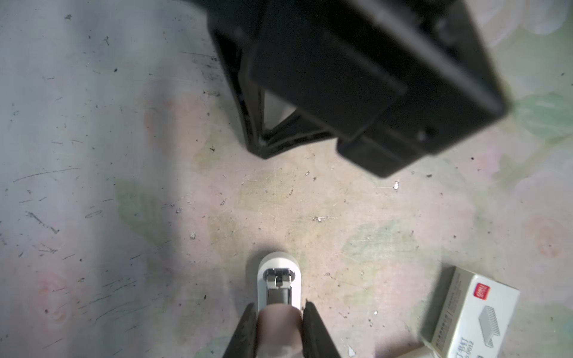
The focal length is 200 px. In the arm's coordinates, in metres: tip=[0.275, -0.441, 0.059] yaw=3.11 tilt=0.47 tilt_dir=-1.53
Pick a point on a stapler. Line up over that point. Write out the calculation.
Stapler: pixel (279, 280)
Where the gripper would land: (277, 297)
Gap right in the image ≈ 0.001 m
Gap up in the image ≈ 0.006 m
Image right, in the arm's axes = (cos(yaw), sin(yaw)) = (cos(3.11), sin(3.11)) = (-1.000, 0.032)
Image up, in the arm's axes = (-sin(yaw), cos(yaw)) = (-0.032, -1.000)
Move = gap right * image right + gap up * image up = 0.001 * (-1.000, 0.032) + 0.006 * (-0.032, -1.000) = (-0.001, -0.006) m
Target = tip + move = (0.275, -0.441) + (-0.001, -0.006) = (0.274, -0.447) m
Length of the move = sqrt((-0.001)^2 + (-0.006)^2) = 0.006 m
Lined up before moving (within 0.02 m)? 0.006 < 0.02, so yes
